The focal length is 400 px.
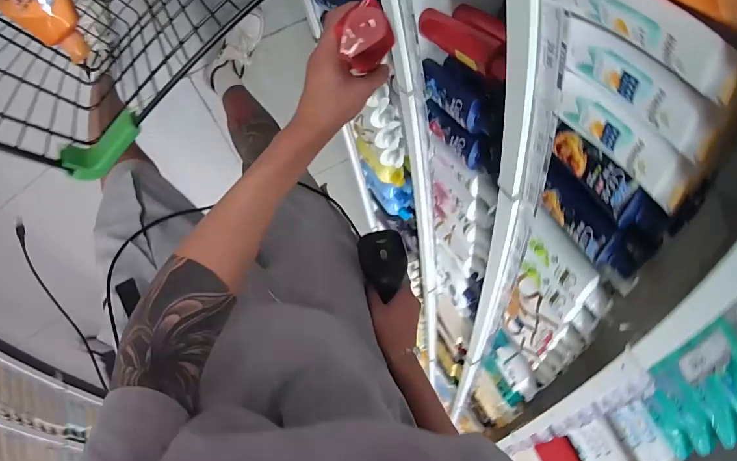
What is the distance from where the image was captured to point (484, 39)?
642 millimetres

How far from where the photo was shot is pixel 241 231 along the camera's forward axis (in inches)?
12.49

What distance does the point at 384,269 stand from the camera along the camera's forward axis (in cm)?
52.3

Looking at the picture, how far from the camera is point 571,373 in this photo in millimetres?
1105

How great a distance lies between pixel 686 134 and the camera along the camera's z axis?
27.7 cm

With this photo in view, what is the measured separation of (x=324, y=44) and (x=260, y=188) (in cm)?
16.1

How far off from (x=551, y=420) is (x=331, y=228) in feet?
2.329

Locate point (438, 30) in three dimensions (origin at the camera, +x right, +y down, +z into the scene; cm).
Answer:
(13.3, -35.7, 65.0)

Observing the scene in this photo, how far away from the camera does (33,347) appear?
1357mm

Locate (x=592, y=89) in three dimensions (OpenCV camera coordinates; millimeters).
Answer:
(246, -153, 367)

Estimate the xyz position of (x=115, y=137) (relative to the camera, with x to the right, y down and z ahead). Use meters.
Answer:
(-0.243, -0.096, 0.329)

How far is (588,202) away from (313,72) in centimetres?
36.7

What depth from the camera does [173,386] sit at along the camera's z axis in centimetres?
23.4

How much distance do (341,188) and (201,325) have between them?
1313mm

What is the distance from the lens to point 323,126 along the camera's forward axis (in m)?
0.365

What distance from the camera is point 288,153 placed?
1.143ft
